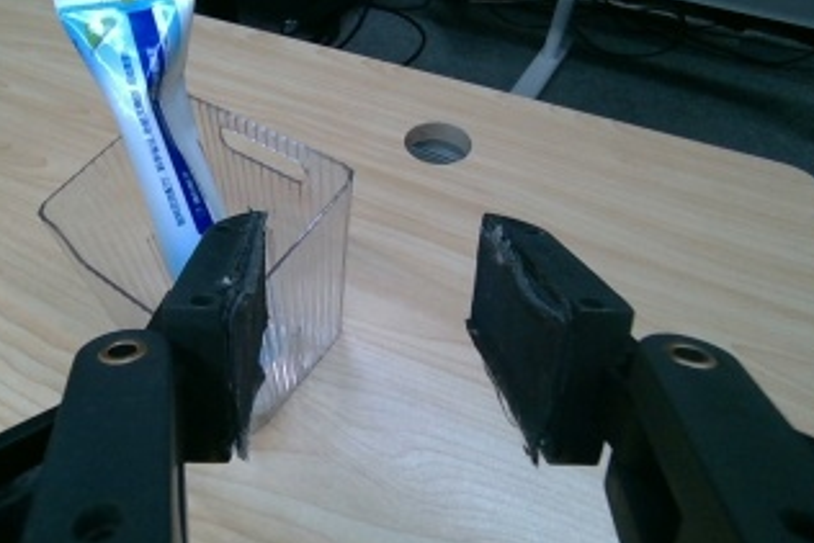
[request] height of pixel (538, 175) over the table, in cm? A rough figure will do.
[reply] Roughly 0 centimetres
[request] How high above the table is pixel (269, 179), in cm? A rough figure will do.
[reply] Roughly 9 centimetres
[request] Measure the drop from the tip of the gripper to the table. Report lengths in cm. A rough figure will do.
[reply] Roughly 18 centimetres
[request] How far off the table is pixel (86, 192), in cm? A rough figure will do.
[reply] Roughly 10 centimetres
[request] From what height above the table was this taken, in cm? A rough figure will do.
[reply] Roughly 27 centimetres
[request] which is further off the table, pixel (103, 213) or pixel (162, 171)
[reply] Pixel (162, 171)
